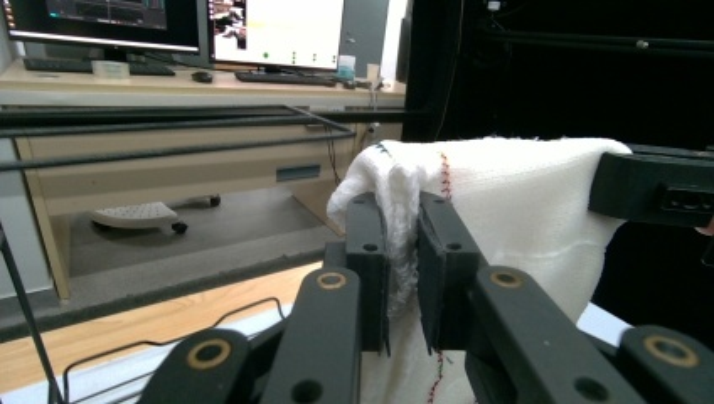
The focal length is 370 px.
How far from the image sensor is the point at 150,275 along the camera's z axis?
4.711 ft

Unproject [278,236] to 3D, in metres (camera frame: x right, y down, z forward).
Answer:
(-0.394, 0.171, 1.824)

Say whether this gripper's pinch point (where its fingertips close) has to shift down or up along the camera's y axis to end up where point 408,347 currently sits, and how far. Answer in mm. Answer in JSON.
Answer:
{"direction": "down", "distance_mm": 32}

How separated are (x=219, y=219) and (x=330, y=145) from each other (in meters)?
0.74

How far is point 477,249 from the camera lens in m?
0.07

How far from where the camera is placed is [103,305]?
49.59 inches

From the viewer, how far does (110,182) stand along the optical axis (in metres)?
1.22

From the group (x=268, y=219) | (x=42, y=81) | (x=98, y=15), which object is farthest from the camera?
(x=268, y=219)

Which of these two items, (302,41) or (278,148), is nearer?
(278,148)

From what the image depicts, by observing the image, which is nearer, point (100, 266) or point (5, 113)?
point (5, 113)

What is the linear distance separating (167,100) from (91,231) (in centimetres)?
89.9

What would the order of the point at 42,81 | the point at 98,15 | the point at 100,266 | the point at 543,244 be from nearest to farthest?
the point at 543,244
the point at 42,81
the point at 98,15
the point at 100,266

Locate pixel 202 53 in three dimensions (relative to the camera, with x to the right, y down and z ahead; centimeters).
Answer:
(-66.4, -64.1, 156.0)

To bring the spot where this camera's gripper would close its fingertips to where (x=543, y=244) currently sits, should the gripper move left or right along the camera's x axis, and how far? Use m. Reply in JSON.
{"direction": "right", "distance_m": 0.058}

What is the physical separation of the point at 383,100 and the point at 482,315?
170.0 cm

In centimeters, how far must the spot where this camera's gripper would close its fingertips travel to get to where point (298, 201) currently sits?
213.7

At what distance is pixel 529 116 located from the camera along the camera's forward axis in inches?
54.12

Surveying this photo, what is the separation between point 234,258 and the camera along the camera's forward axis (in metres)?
1.61

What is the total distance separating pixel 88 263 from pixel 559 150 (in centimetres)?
177.6

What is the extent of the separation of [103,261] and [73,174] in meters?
0.49

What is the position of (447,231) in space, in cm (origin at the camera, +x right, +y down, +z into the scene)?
(2.0, 0.7, 8.2)

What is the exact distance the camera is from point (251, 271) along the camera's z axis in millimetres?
1533

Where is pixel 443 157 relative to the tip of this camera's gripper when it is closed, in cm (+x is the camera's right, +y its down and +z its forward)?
(1.5, -2.0, -1.0)

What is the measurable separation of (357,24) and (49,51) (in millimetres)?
4004

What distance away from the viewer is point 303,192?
215.0 centimetres

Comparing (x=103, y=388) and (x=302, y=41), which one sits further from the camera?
(x=302, y=41)

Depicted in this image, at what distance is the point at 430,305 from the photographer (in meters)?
0.08
